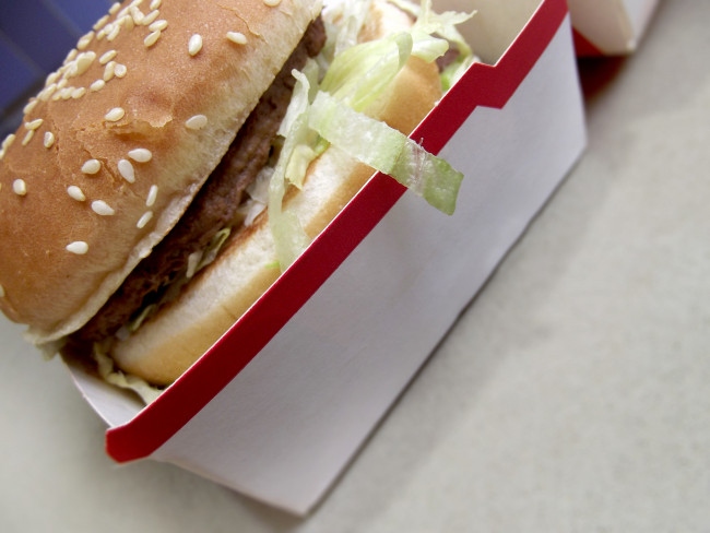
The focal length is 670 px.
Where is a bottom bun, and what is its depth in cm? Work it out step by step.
Pixel: (257, 244)
Opposite edges: (135, 375), (437, 70)
Apparent span = sqrt((437 - 135)^2 + (375 - 70)^2) = 429 px
True span ≈ 8.9 cm
Depth = focal length * true span / apparent span = 670 * 8.9 / 429 = 13.9 cm
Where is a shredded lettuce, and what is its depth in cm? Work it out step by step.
Pixel: (276, 191)
Opposite edges: (283, 271), (299, 115)
Apparent span = sqrt((299 - 283)^2 + (271 - 115)^2) = 157 px
True span ≈ 3.1 cm
Depth = focal length * true span / apparent span = 670 * 3.1 / 157 = 13.2 cm
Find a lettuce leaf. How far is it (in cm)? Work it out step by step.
Pixel: (387, 152)
Opposite edges: (312, 105), (457, 194)
Apparent span = sqrt((457 - 312)^2 + (194 - 105)^2) = 170 px
True span ≈ 3.2 cm
Depth = focal length * true span / apparent span = 670 * 3.2 / 170 = 12.6 cm
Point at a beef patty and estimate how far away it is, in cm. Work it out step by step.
Pixel: (209, 200)
Opposite edges: (99, 340), (324, 30)
Apparent span = sqrt((324 - 99)^2 + (340 - 30)^2) = 383 px
True span ≈ 8.1 cm
Depth = focal length * true span / apparent span = 670 * 8.1 / 383 = 14.2 cm
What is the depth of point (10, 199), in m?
0.137
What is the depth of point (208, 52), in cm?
12.8
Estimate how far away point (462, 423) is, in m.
0.163
